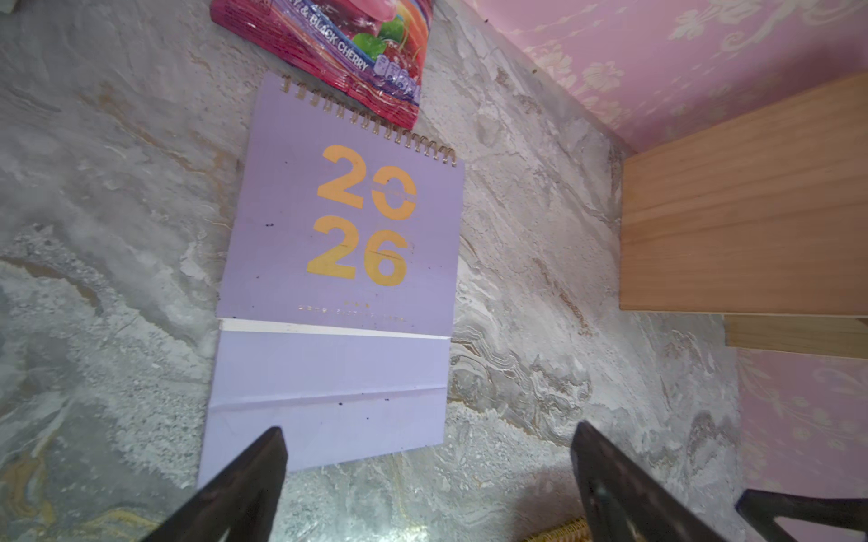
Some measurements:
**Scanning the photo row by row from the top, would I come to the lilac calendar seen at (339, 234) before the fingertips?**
yes

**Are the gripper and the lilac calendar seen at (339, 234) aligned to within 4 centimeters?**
no

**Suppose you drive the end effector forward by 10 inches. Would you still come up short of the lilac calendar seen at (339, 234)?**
no

